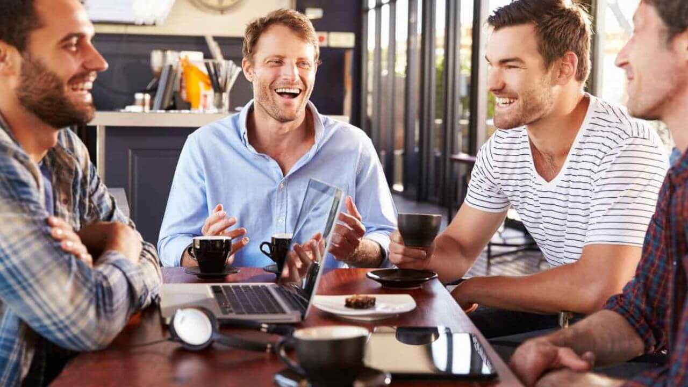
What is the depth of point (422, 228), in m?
1.823
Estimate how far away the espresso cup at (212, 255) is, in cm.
181.5
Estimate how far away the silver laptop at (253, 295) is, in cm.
154.4
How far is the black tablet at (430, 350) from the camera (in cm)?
118.6
